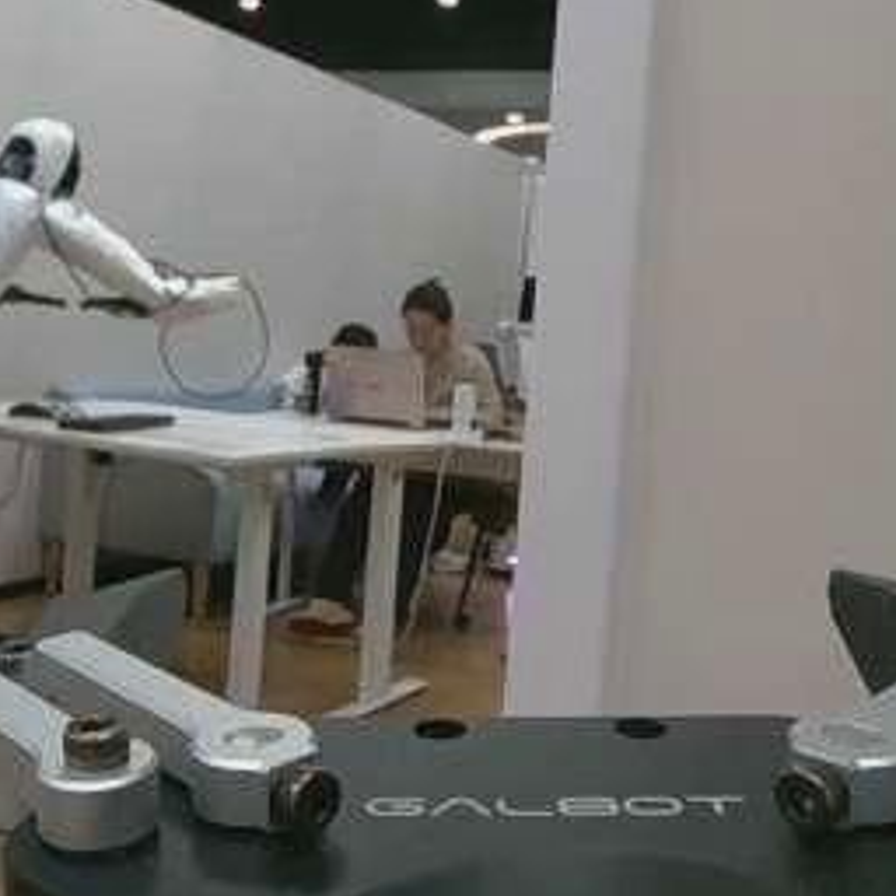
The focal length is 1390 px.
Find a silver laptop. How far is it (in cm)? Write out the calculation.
Pixel: (376, 386)
Edge pixels: (322, 382), (420, 389)
Apparent size = √((420 − 322)² + (389 − 382)²) = 98 px
Real size ≈ 31.5 cm
Distance = focal length × real size ÷ apparent size = 1390 × 31.5 ÷ 98 = 446.8 cm
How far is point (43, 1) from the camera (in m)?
4.276
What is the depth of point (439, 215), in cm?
612.0
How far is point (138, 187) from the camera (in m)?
4.572
